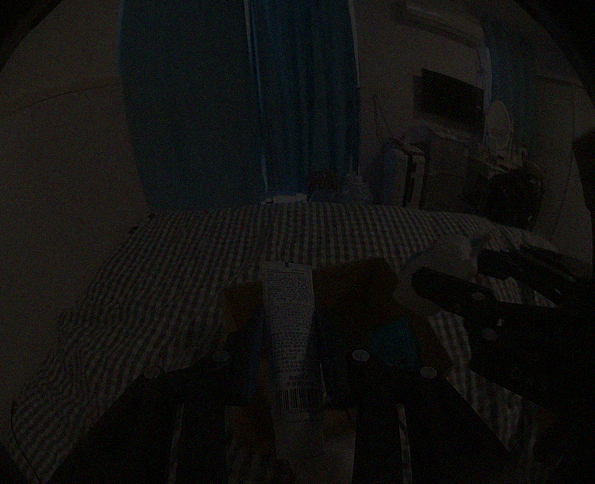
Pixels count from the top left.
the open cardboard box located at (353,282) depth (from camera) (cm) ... 31
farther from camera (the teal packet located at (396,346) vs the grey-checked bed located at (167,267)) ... grey-checked bed
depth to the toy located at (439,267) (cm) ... 11
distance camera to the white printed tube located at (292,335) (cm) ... 11
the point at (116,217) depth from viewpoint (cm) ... 50
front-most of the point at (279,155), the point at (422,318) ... point at (422,318)
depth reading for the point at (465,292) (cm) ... 9
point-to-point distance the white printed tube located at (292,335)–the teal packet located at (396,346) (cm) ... 20
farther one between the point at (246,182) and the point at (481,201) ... point at (246,182)
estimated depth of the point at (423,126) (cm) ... 151
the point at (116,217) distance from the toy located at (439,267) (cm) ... 69
